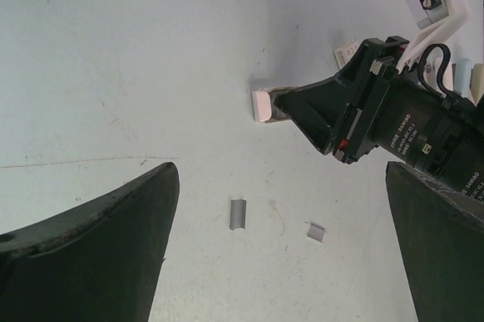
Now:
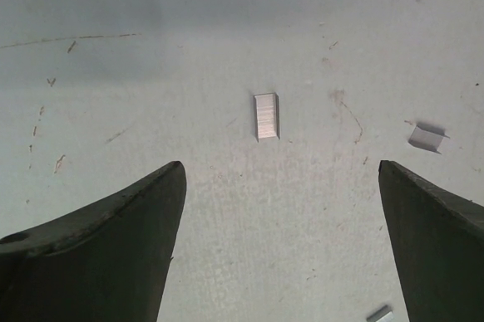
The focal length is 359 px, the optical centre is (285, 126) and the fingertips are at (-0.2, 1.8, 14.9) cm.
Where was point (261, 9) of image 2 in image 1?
[239, 151]
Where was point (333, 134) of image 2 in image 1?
[270, 229]
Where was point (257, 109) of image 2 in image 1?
[232, 209]
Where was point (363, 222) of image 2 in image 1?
[285, 298]
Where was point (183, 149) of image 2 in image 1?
[188, 235]
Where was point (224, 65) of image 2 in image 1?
[219, 181]
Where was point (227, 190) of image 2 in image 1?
[209, 269]
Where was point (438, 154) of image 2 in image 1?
[323, 244]
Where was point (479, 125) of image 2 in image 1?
[340, 226]
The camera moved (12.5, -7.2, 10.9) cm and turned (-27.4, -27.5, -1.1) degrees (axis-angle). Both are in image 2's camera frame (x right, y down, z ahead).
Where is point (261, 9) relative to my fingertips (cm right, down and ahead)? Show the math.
In image 1: (239, 151)
Lens distortion: small
With the camera's turn undone = (239, 151) rotated by (27.4, 27.5, 1.1) degrees = (426, -37)
Disparity in x = 426 − 261 = 165 px
Pixels from centre = 426 − 285 = 141 px
Depth = (focal length × move right − pixels from centre × move ahead) ÷ disparity = (359 × 12.5 − 141 × 10.9) ÷ 165 = (4487.5 − 1536.9) ÷ 165 = 2950.6 ÷ 165 = 17.9 cm
Right of the camera = (x − centre x) × depth ÷ focal length = (261 − 285) × 17.9 ÷ 359 = -1.2 cm
Down from the camera = (y − centre y) × depth ÷ focal length = (9 − 126) × 17.9 ÷ 359 = -5.8 cm
Offset = (right, down, depth) − fingertips = (-1.2, -5.8, 17.9) − (-0.2, 1.8, 14.9) = (-1.0, -7.6, 3.0) cm
Is that point where the fingertips would close? no
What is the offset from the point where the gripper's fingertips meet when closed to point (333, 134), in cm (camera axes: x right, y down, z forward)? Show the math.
In image 1: (270, 229)
Lens distortion: small
With the camera's turn undone = (270, 229) rotated by (27.4, 27.5, 1.1) degrees = (455, 53)
Disparity in x = 455 − 333 = 122 px
Pixels from centre = 455 − 285 = 170 px
Depth = (focal length × move right − pixels from centre × move ahead) ÷ disparity = (359 × 12.5 − 170 × 10.9) ÷ 122 = (4487.5 − 1853) ÷ 122 = 2634.5 ÷ 122 = 21.6 cm
Right of the camera = (x − centre x) × depth ÷ focal length = (333 − 285) × 21.6 ÷ 359 = 2.9 cm
Down from the camera = (y − centre y) × depth ÷ focal length = (134 − 126) × 21.6 ÷ 359 = 0.5 cm
Offset = (right, down, depth) − fingertips = (2.9, 0.5, 21.6) − (-0.2, 1.8, 14.9) = (3.1, -1.3, 6.7) cm
Is that point where the fingertips would close? no
